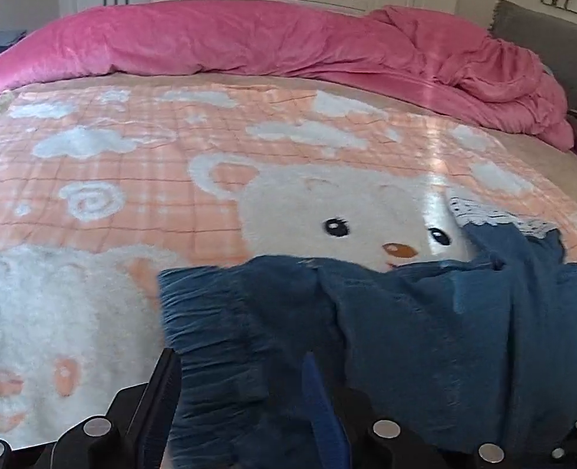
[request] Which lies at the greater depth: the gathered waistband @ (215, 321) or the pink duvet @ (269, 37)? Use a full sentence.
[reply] Between the gathered waistband @ (215, 321) and the pink duvet @ (269, 37), the more distant from the lens is the pink duvet.
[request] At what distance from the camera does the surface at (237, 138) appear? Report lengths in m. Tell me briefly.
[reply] The surface at (237, 138) is at a depth of 0.476 m.
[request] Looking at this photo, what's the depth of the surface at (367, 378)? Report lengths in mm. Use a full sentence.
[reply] The distance between the lens and the surface at (367, 378) is 182 mm.
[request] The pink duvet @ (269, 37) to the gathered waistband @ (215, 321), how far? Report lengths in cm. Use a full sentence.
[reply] A straight line from the pink duvet @ (269, 37) to the gathered waistband @ (215, 321) would be 84.4 cm long.
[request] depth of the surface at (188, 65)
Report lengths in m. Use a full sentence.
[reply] The distance from the camera to the surface at (188, 65) is 0.774 m.
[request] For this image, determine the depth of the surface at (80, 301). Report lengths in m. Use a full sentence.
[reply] The camera is separated from the surface at (80, 301) by 0.214 m.
